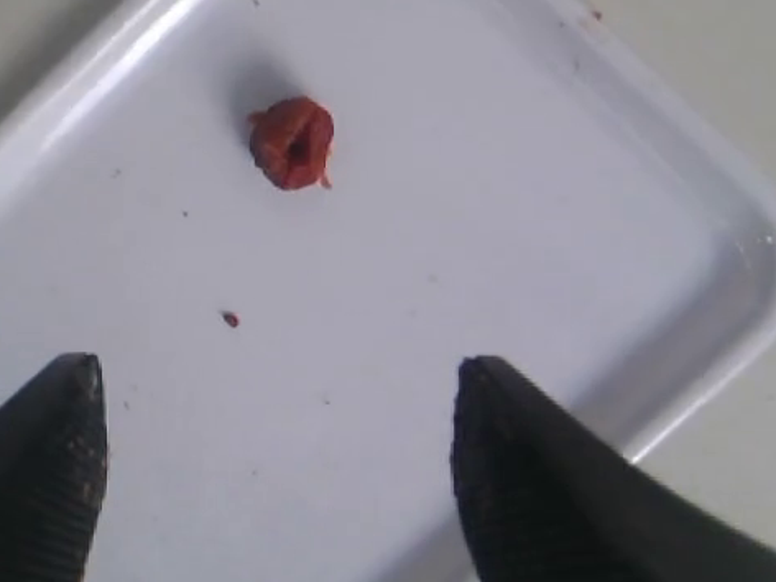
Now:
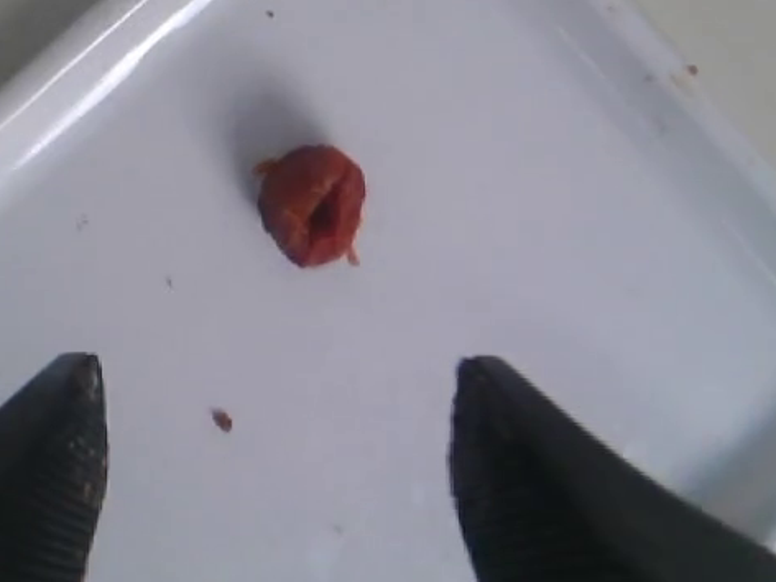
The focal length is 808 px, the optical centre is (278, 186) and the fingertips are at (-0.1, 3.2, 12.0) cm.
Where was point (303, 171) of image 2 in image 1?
[283, 117]
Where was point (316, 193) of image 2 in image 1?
[290, 130]
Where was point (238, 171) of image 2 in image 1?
[234, 122]
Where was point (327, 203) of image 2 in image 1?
[301, 138]
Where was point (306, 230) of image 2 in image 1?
[285, 160]
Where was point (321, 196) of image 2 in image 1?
[295, 133]
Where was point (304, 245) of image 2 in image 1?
[284, 172]
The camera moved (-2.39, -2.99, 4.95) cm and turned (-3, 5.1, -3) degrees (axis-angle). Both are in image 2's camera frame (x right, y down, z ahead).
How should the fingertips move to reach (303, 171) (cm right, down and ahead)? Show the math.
In image 1: (283, 117)
Lens distortion: small
With the camera's turn undone = (283, 117) rotated by (3, -5.1, 3) degrees = (216, 72)
Disparity in y = 72 - 171 = -99 px
Pixels from centre = 72 - 186 = -114 px
Depth = (focal length · move down - pixels from centre · move ahead) / disparity = (808 · (-2.99) - (-114) · 4.95) / (-99) = (-2415.92 - (-564.3)) / (-99) = -1851.62 / (-99) = 18.7 cm
Right of the camera = (x - centre x) · depth / focal length = (303 - 278) · 18.7 / 808 = 0.6 cm
Down from the camera = (y - centre y) · depth / focal length = (171 - 186) · 18.7 / 808 = -0.3 cm
Offset = (right, down, depth) - fingertips = (0.6, -0.3, 18.7) - (-0.1, 3.2, 12.0) = (0.7, -3.5, 6.7) cm
If I closed now, would that point be between the fingertips? no
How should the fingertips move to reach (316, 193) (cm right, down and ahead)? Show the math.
In image 1: (290, 130)
Lens distortion: small
With the camera's turn undone = (290, 130) rotated by (3, -5.1, 3) degrees = (222, 86)
Disparity in y = 86 - 193 = -107 px
Pixels from centre = 86 - 186 = -100 px
Depth = (focal length · move down - pixels from centre · move ahead) / disparity = (808 · (-2.99) - (-100) · 4.95) / (-107) = (-2415.92 - (-495)) / (-107) = -1920.92 / (-107) = 18.0 cm
Right of the camera = (x - centre x) · depth / focal length = (316 - 278) · 18.0 / 808 = 0.8 cm
Down from the camera = (y - centre y) · depth / focal length = (193 - 186) · 18.0 / 808 = 0.2 cm
Offset = (right, down, depth) - fingertips = (0.8, 0.2, 18.0) - (-0.1, 3.2, 12.0) = (0.9, -3.0, 6.0) cm
If I closed now, would that point be between the fingertips? no
